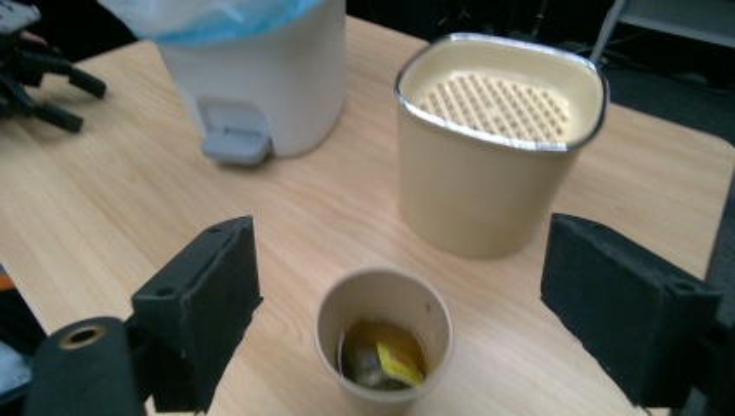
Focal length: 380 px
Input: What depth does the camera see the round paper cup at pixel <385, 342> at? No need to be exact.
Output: Somewhere near 23 centimetres.
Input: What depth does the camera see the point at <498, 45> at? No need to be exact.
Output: Somewhere near 32 centimetres.
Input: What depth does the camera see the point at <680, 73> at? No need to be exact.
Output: Somewhere near 182 centimetres.
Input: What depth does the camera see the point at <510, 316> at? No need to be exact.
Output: Somewhere near 29 centimetres.
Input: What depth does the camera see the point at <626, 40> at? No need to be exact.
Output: Somewhere near 187 centimetres.
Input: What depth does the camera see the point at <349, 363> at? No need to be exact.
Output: Somewhere near 22 centimetres.
